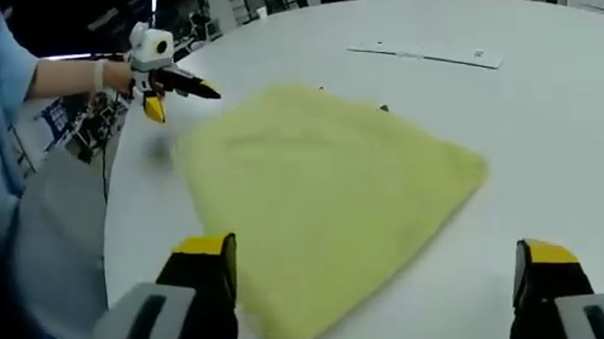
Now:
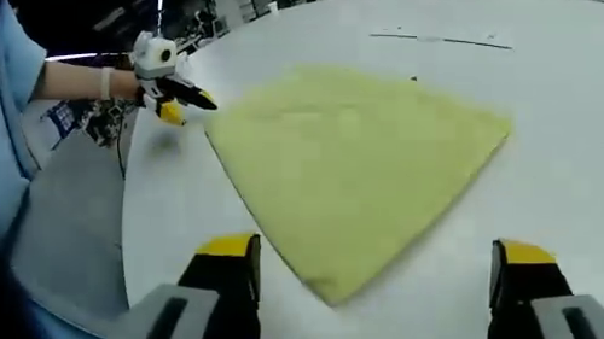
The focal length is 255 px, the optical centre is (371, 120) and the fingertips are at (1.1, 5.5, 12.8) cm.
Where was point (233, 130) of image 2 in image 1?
[203, 156]
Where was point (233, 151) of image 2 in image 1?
[202, 179]
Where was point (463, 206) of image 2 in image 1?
[429, 254]
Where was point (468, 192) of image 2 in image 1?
[436, 240]
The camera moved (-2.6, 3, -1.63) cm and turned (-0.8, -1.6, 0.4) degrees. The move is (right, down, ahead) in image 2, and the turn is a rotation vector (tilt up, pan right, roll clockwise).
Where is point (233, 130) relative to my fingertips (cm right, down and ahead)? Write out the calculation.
In image 1: (203, 156)
Lens distortion: too large to triangulate
Estimated depth ~ 30.1 cm
Right of the camera ~ -18.1 cm
Down from the camera ~ 1.4 cm
From the fingertips = (right, down, depth) - fingertips = (-18.1, 1.4, 30.1) - (1.1, 5.5, 12.8) = (-19.2, -4.1, 17.3) cm
Between the fingers? no
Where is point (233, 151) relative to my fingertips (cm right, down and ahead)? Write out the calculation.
In image 1: (202, 179)
Lens distortion: too large to triangulate
Estimated depth ~ 26.2 cm
Right of the camera ~ -15.9 cm
Down from the camera ~ 3.6 cm
From the fingertips = (right, down, depth) - fingertips = (-15.9, 3.6, 26.2) - (1.1, 5.5, 12.8) = (-17.0, -1.9, 13.4) cm
Between the fingers? no
